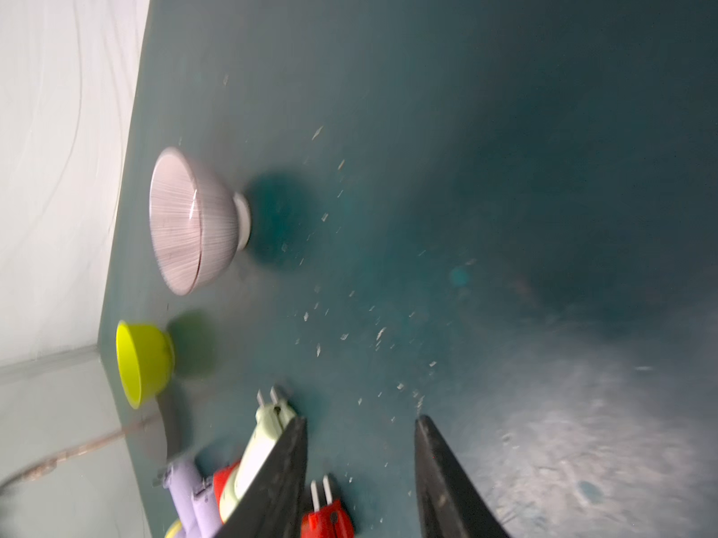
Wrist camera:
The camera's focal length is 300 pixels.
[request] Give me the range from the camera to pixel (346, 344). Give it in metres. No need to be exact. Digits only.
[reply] 0.22
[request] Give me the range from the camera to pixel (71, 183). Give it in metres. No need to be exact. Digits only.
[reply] 0.52
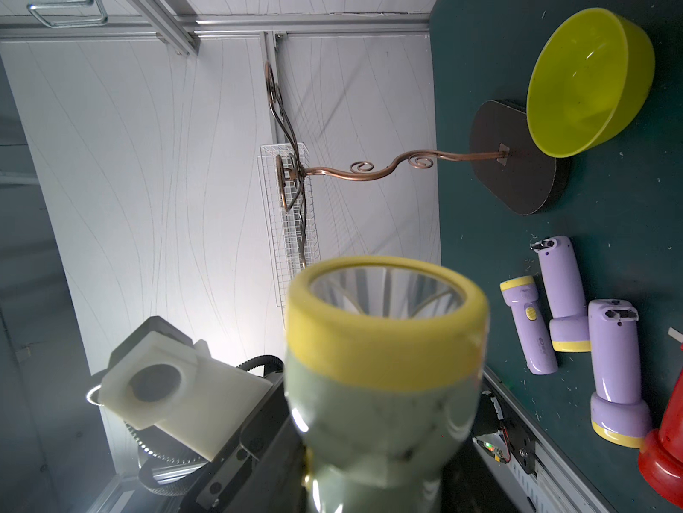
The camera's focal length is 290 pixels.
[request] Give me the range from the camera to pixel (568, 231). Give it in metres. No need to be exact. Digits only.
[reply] 0.31
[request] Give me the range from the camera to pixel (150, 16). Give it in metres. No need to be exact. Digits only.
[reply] 0.59
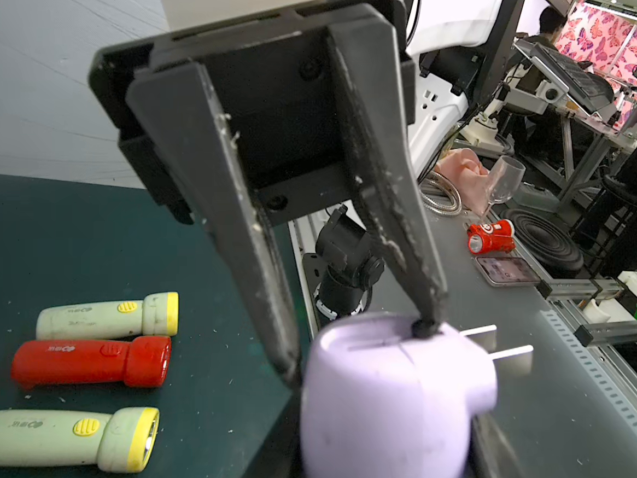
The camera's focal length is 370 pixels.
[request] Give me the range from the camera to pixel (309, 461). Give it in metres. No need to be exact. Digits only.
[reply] 0.08
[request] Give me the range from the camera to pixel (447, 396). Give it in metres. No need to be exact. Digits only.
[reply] 0.07
